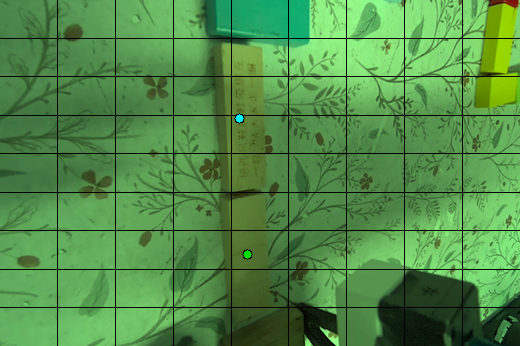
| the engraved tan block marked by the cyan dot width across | 27 mm |
